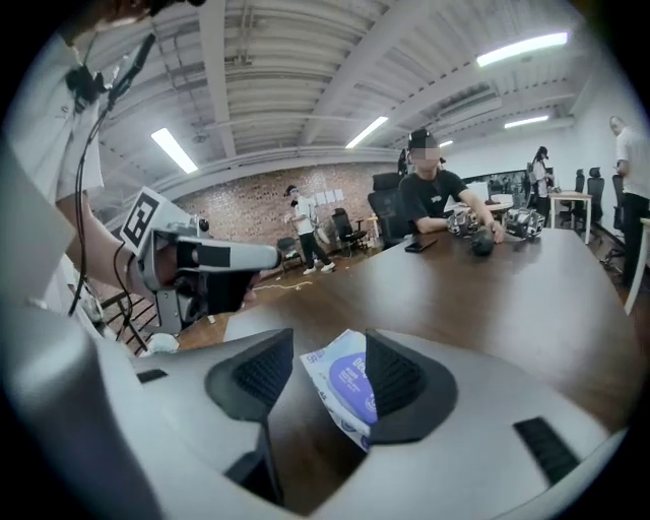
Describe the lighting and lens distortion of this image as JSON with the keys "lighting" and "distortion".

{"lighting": "bright indoor ceiling lights", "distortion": "strong fisheye with dark corners"}

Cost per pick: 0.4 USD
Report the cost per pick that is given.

The cost per pick is 0.4 USD.

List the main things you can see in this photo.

A brown table, a white and purple packet, a seated person in a black cap, people standing in the background, office chairs, a brick wall and ceiling lights are in view.

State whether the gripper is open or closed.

The gripper is open, with a gap between its two black jaws.

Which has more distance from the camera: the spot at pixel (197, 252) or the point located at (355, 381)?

The point located at (355, 381), I'd say.

